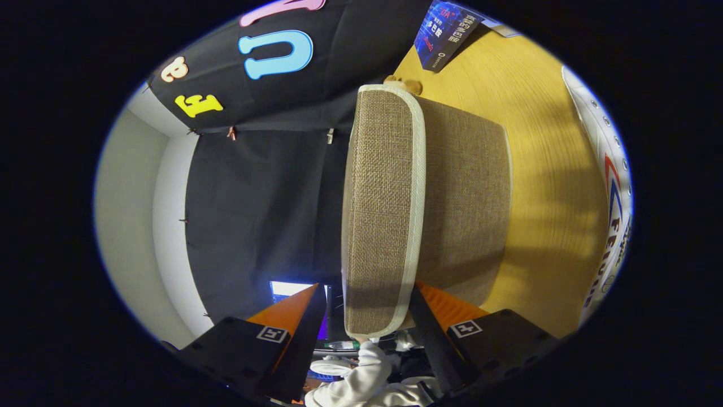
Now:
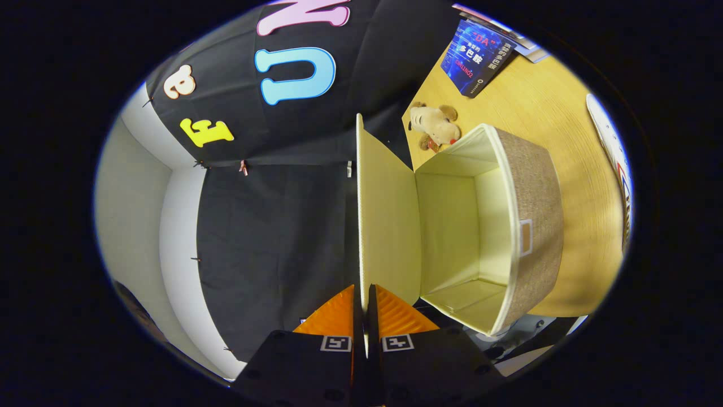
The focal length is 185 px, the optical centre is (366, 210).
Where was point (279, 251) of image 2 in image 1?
[257, 213]
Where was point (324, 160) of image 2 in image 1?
[307, 126]
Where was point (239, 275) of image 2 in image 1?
[221, 235]
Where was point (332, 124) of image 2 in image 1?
[313, 94]
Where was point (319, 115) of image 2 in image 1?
[301, 85]
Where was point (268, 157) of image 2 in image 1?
[255, 123]
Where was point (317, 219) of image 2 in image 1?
[294, 183]
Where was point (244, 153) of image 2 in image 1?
[233, 121]
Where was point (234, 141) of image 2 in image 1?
[223, 110]
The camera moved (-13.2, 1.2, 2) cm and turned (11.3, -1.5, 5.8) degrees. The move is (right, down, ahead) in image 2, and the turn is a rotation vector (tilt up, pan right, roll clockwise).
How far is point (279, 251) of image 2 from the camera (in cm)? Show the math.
Same point in image 1: (257, 213)
Lens distortion: too large to triangulate
Depth ~ 102.0 cm
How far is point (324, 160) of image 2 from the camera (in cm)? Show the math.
Same point in image 1: (307, 126)
Lens distortion: too large to triangulate
Depth ~ 112.3 cm
